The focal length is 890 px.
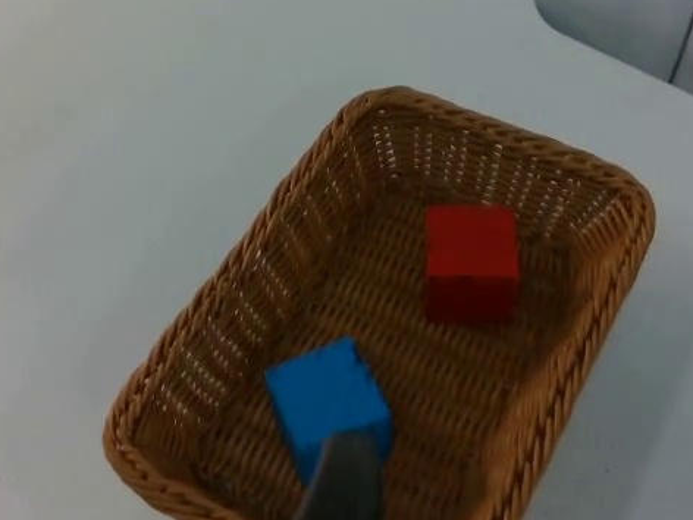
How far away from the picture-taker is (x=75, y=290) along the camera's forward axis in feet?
1.841

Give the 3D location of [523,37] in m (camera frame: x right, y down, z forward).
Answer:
(0.133, -0.169, 0.684)

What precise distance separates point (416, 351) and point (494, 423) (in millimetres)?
61

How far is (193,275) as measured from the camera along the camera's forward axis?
0.565 m

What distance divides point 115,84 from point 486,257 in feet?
1.100

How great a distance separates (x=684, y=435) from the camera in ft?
1.627

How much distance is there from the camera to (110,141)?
635mm

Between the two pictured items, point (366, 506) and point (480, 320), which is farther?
point (480, 320)

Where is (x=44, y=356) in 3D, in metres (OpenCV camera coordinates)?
(-0.181, 0.058, 0.534)

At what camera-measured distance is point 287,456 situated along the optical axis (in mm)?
483

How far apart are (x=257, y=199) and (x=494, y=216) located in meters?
0.173

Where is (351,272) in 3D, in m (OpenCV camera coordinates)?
(0.003, 0.008, 0.549)

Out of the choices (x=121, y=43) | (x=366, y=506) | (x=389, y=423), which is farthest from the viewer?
(x=121, y=43)

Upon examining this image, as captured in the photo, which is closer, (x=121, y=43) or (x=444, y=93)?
(x=444, y=93)

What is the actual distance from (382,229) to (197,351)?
154 millimetres

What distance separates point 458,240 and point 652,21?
0.924 feet

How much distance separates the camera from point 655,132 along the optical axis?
623 millimetres

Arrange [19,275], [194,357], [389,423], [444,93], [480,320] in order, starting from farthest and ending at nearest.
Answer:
[444,93] > [19,275] > [480,320] > [194,357] > [389,423]

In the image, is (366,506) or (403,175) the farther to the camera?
(403,175)

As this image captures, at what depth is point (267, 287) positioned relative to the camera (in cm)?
51.4

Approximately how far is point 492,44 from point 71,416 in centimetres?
40.6

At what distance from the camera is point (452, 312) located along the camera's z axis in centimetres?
51.5

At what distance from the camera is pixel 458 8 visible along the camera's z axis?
706 millimetres
